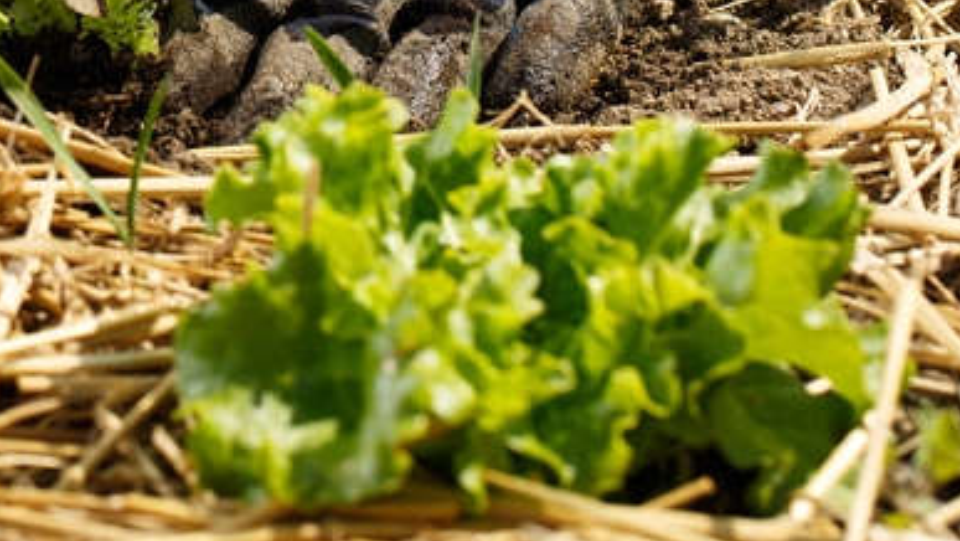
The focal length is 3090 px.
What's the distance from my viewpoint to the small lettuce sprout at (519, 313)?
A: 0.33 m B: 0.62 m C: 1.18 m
B: 0.62 m
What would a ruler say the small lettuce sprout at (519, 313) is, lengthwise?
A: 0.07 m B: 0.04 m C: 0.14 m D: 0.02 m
C: 0.14 m
